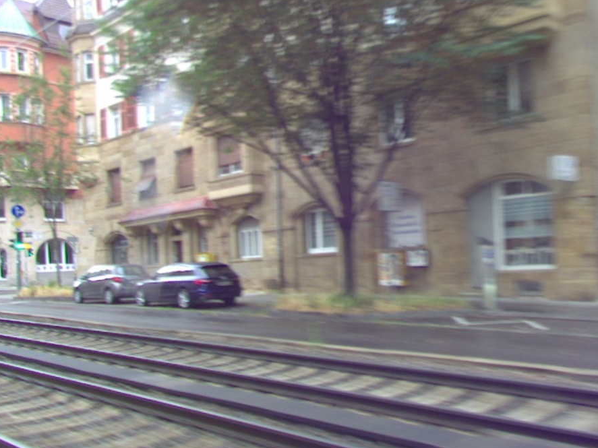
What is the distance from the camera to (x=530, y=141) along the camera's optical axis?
17.4 m

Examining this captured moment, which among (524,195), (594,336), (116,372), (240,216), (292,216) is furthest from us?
(240,216)

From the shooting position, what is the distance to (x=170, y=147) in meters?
32.2

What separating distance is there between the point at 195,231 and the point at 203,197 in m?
1.72

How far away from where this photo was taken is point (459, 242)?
754 inches

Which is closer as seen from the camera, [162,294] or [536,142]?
[536,142]

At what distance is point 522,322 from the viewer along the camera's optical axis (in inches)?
555

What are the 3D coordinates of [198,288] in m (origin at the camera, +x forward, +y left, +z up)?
(21.49, 2.99, -1.93)

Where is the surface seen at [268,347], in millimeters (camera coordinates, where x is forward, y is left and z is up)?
(11835, 497, -2093)

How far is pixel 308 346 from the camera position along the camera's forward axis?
11195 millimetres

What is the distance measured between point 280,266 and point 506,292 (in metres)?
9.97

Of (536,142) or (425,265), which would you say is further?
(425,265)

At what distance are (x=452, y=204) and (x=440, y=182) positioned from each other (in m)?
0.79

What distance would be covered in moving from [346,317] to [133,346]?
4775 mm

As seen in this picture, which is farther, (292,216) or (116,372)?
(292,216)

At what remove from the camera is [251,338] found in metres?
14.1

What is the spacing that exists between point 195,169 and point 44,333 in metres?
14.1

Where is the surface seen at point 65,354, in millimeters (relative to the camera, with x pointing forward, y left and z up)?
(12729, 4058, -2255)

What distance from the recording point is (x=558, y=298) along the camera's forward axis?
1652cm

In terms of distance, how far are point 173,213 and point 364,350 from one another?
21.0m

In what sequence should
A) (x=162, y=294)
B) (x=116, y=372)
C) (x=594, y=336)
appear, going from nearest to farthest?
(x=116, y=372) < (x=594, y=336) < (x=162, y=294)

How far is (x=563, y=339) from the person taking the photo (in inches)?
451

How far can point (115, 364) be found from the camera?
11.1 m
